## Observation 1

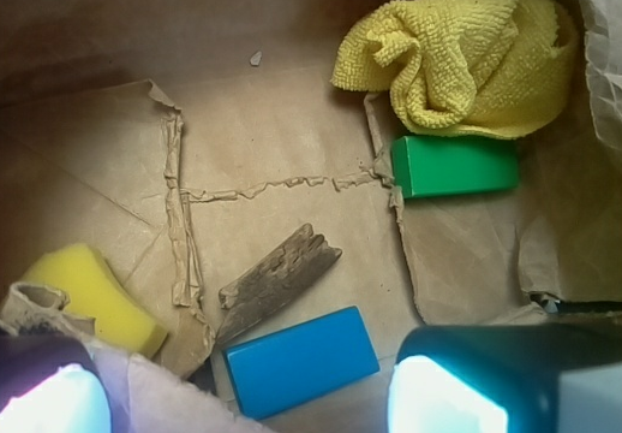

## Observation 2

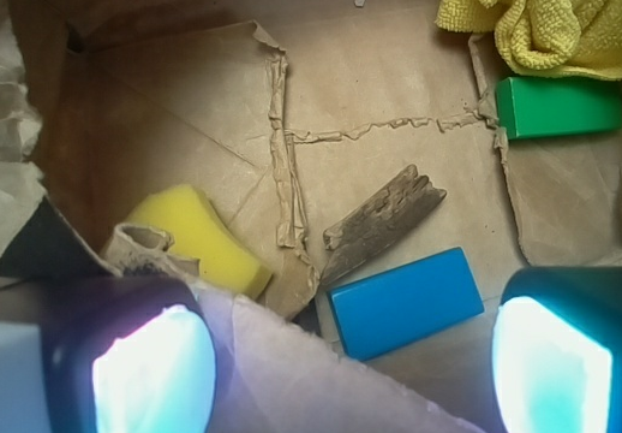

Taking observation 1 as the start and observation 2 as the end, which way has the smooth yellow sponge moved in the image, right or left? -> right
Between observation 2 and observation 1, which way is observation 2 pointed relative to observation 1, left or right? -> left
